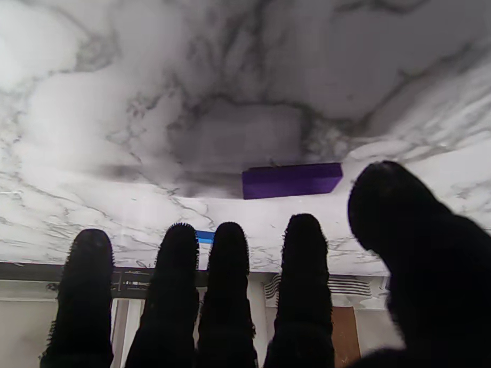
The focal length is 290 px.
> How long would the purple domino be if I held it up to a ruler?
0.044 m
